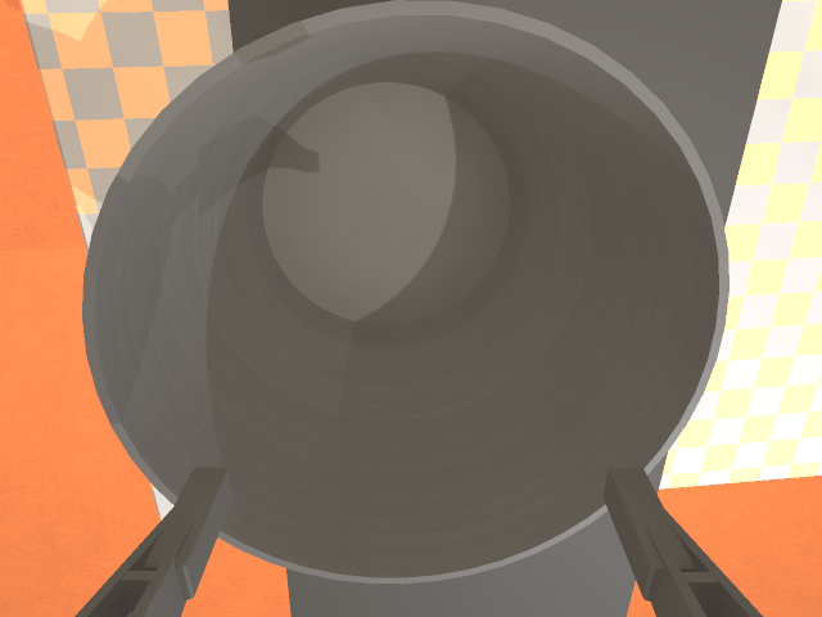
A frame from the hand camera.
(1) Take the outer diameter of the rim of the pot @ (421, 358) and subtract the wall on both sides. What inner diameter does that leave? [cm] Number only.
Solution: 16
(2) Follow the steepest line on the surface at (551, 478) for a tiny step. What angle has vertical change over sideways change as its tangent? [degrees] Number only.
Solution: 89
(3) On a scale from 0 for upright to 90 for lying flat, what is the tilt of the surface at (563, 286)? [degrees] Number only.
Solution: 10
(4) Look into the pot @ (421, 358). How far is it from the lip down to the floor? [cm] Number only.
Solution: 14
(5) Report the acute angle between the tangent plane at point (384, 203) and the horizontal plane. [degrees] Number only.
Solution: 0
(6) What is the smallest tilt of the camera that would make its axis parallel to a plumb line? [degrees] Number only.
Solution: 25
